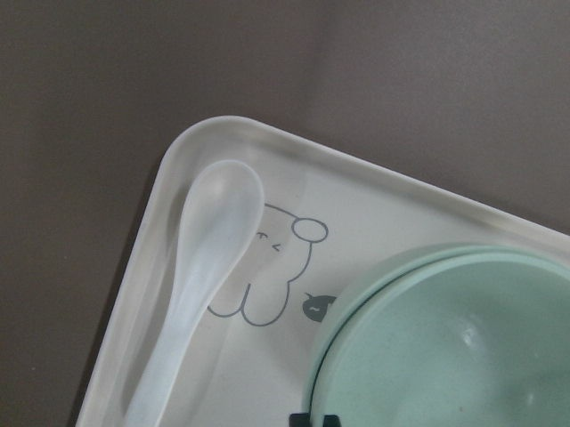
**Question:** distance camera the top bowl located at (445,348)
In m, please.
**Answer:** 0.185 meters

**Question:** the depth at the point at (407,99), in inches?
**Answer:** 8.6 inches

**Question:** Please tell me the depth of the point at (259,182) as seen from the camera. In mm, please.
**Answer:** 189 millimeters

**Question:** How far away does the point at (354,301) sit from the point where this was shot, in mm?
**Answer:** 168 millimeters

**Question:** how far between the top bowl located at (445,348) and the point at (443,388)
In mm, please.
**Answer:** 18 millimeters

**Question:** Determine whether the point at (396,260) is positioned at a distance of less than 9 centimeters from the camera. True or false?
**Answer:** false

